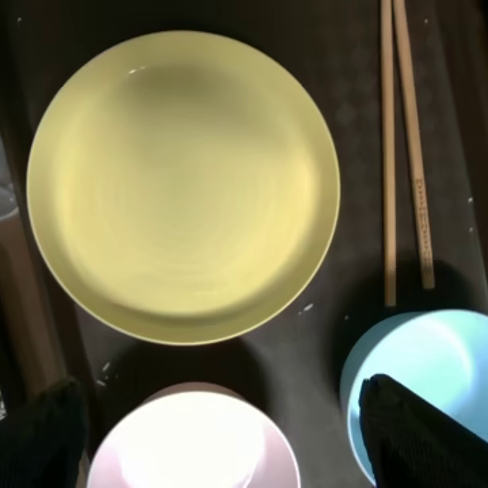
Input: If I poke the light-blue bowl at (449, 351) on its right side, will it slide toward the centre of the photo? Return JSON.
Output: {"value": "yes"}
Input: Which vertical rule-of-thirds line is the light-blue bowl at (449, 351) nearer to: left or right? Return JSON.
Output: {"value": "right"}
